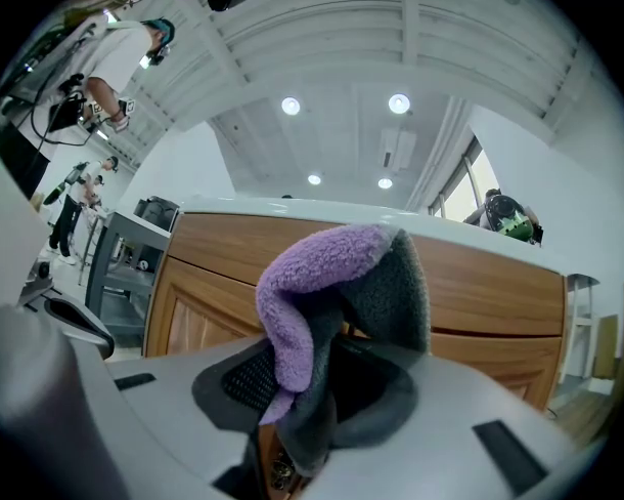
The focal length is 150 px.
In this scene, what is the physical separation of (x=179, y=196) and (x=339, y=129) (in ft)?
13.560

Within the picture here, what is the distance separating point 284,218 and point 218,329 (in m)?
0.136

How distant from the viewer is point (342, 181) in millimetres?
5181

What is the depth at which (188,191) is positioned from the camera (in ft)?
8.680

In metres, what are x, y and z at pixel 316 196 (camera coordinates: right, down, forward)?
(0.193, -2.188, 6.107)

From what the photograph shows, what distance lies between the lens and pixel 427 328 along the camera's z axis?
6.1cm

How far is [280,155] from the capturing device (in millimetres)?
4519

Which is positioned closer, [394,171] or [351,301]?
[351,301]

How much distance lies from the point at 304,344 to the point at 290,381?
0.082 ft

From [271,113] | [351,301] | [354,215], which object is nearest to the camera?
[351,301]

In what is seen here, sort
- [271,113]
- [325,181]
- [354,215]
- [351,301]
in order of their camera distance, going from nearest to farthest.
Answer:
[351,301] < [354,215] < [271,113] < [325,181]

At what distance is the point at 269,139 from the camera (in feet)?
13.355

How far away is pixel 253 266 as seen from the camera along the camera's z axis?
0.462ft

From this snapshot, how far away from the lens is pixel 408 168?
402.4 cm

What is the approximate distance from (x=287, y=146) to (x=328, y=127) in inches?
53.26

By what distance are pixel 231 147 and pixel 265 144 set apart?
1.162m

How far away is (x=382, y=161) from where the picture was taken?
409.6cm

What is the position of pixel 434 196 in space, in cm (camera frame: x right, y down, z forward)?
(409.4, -182.0, 429.6)

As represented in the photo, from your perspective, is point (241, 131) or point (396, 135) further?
point (241, 131)

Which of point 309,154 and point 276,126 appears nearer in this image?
point 276,126

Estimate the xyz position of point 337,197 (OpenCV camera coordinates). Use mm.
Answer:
(1002, -2102, 5964)

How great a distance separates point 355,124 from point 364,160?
3.774 ft

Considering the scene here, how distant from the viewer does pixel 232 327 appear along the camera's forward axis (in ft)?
0.428
